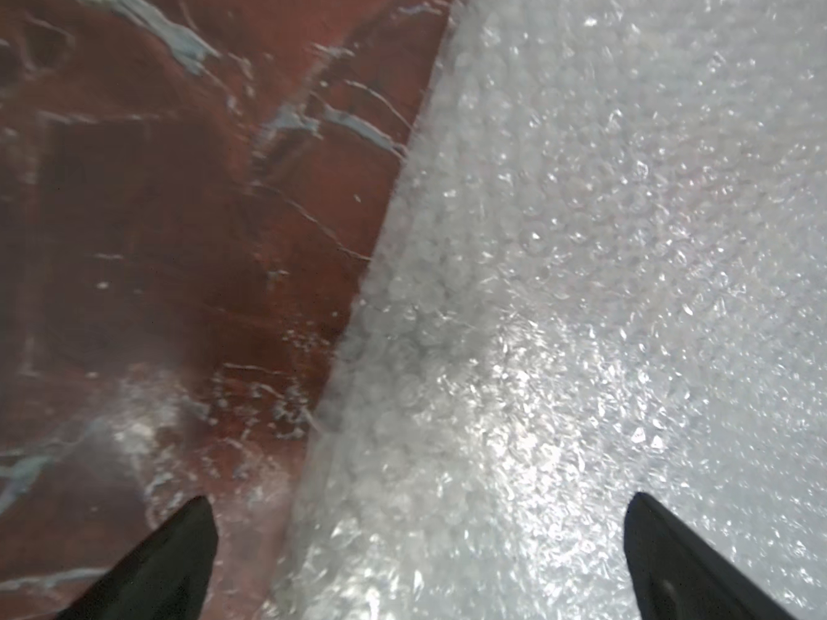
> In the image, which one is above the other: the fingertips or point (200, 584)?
The fingertips appear above point (200, 584) in the image.
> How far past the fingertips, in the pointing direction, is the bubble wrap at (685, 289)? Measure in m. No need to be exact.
0.08 m from the fingertips.
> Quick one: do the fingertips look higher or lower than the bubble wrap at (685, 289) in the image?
The fingertips are lower in the image.
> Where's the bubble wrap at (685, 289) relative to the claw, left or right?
Right, that's it.
